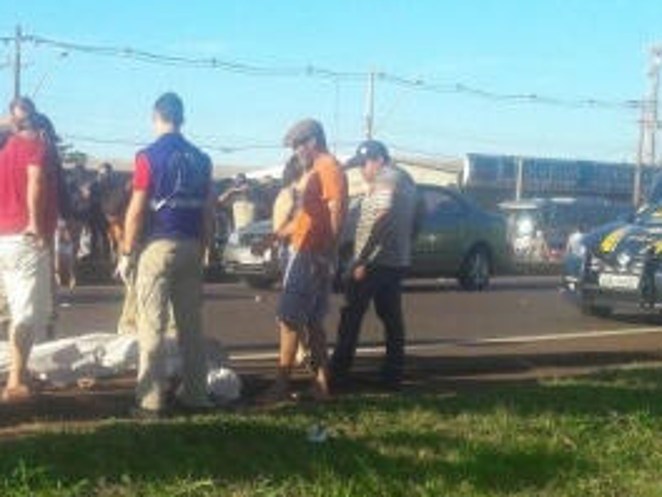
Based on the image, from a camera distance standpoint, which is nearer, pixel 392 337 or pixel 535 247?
pixel 392 337

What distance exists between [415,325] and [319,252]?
6012 millimetres

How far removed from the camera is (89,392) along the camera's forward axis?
865 cm

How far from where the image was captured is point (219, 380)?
8.56 meters

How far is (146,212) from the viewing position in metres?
7.69

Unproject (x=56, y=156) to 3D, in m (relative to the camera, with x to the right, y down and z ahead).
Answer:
(-1.58, -0.53, 8.52)

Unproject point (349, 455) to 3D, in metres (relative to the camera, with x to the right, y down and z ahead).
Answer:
(0.09, 1.04, 7.57)

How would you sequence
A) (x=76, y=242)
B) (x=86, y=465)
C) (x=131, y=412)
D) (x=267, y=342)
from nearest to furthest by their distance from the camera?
1. (x=86, y=465)
2. (x=131, y=412)
3. (x=267, y=342)
4. (x=76, y=242)

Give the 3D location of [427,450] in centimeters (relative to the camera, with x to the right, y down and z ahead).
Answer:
(50, 106, 792)

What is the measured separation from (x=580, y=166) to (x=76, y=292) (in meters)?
50.2

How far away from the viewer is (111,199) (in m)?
21.1

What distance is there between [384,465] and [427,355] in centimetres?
456

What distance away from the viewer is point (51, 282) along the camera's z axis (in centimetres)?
825

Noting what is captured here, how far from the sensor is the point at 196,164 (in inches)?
306

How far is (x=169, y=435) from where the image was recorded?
734 centimetres

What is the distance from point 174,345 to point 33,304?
93 centimetres

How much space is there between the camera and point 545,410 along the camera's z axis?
9212mm

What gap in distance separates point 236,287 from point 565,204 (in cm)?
2174

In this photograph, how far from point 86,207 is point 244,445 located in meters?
13.8

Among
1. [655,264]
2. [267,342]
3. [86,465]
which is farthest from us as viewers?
[655,264]

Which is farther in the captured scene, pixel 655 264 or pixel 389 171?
pixel 655 264

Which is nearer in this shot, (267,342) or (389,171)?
(389,171)

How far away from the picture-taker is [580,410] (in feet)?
30.7
